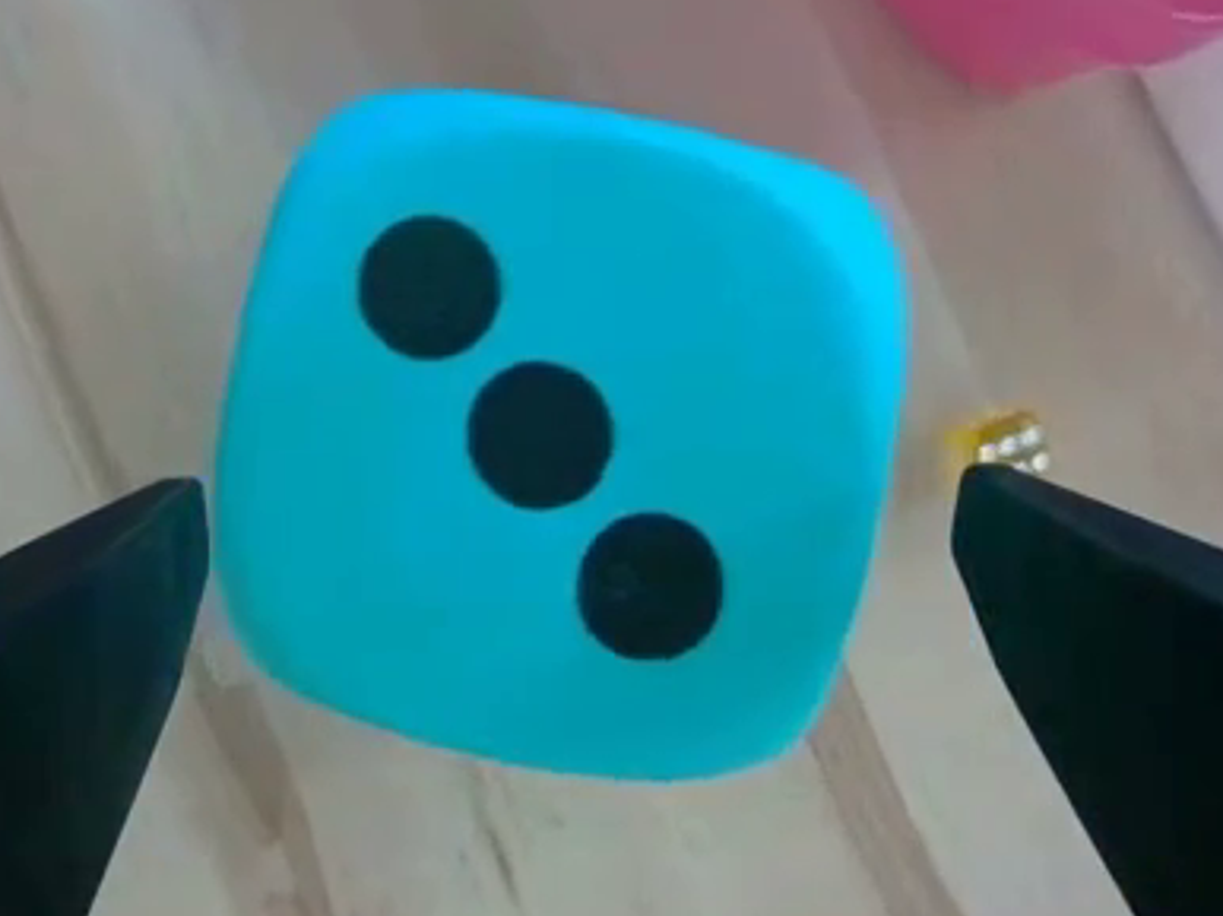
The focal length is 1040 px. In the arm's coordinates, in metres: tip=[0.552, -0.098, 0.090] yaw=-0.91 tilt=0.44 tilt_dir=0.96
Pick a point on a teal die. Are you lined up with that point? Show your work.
Teal die: pixel (571, 356)
Spot straight below the gripper: (608, 520)
Offset right in the picture ≈ -0.004 m
Offset up in the picture ≈ 0.019 m
Picture right, in the arm's axes = (cos(yaw), sin(yaw)) = (cos(-0.91), sin(-0.91)) = (0.614, -0.790)
Picture up, in the arm's axes = (-sin(yaw), cos(yaw)) = (0.790, 0.614)
Move = offset right × picture right + offset up × picture up = -0.004 × (0.614, -0.790) + 0.019 × (0.790, 0.614) = (0.013, 0.015) m
Target = tip + move = (0.552, -0.098) + (0.013, 0.015) = (0.565, -0.083) m
Distance to move = √(0.013² + 0.015²) = 0.01985 m
Lined up (within 0.02 m)? 0.01985 < 0.02, so yes
